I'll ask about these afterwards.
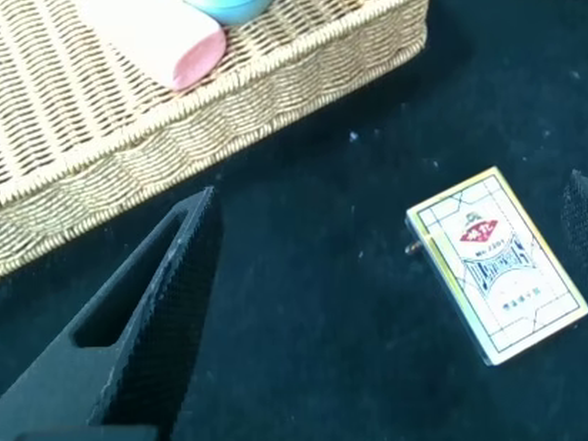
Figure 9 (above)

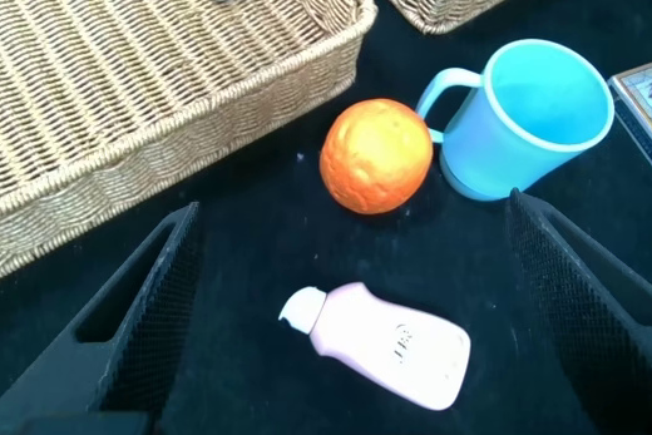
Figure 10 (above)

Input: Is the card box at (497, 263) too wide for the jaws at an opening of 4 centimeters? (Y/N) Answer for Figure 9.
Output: Y
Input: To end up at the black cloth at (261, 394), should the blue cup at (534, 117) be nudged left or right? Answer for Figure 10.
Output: Left
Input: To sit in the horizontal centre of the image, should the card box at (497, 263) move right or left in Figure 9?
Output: Left
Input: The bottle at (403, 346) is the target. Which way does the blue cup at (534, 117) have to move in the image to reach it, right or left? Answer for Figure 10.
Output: Left
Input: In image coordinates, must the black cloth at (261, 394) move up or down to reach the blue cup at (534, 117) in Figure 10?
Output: Up
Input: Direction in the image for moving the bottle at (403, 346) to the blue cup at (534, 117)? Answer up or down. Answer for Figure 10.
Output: Up
